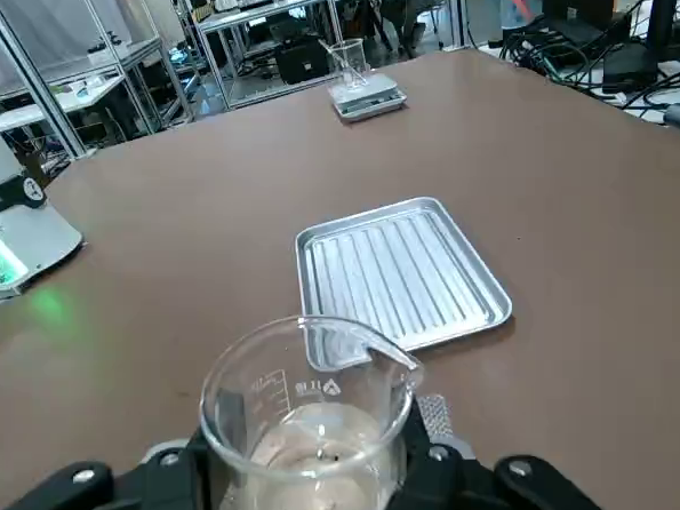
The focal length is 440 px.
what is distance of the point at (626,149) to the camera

~24.0 inches

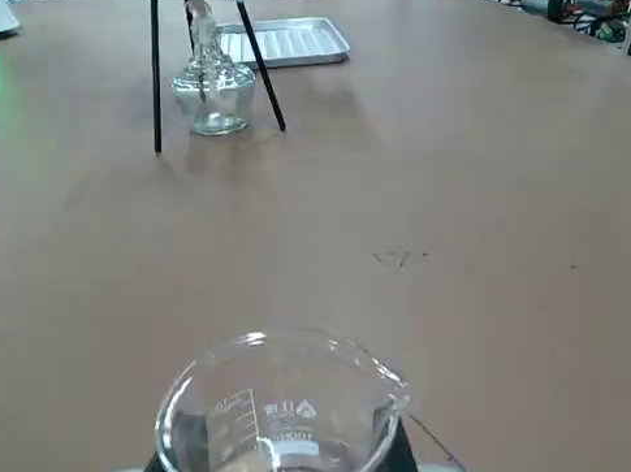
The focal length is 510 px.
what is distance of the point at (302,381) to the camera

~6.2 inches

